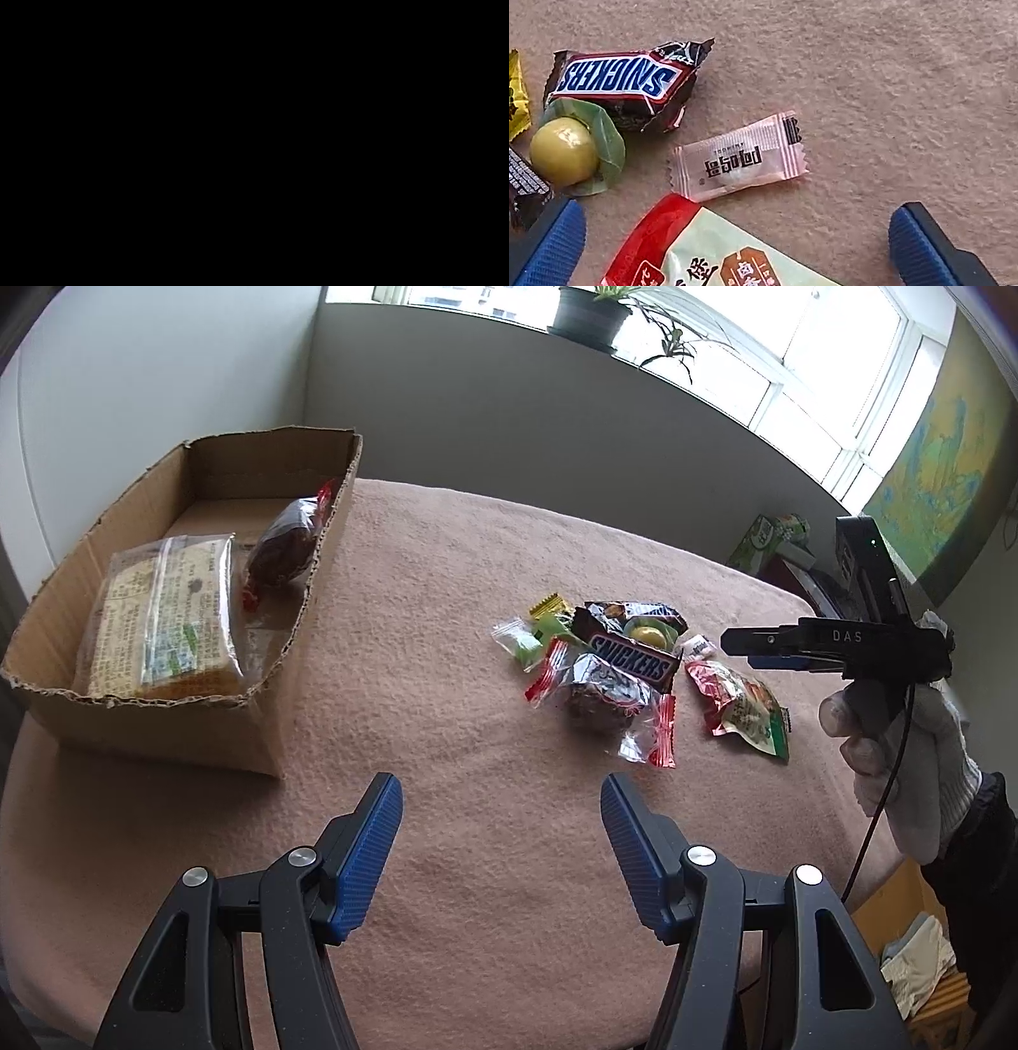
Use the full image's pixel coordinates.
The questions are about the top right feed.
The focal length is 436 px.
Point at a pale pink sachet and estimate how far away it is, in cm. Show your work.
Location: (737, 167)
Opposite edges: (730, 131), (745, 188)
Size in pixels = sqrt((745 - 730)^2 + (188 - 131)^2) = 59 px
Actual size ≈ 1.9 cm
Distance = focal length * actual size / size in pixels = 436 * 1.9 / 59 = 14.0 cm
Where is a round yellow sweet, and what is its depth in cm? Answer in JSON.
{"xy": [565, 150], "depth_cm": 15.2}
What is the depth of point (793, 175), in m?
0.132
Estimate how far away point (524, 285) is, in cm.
7.5
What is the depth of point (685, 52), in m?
0.155
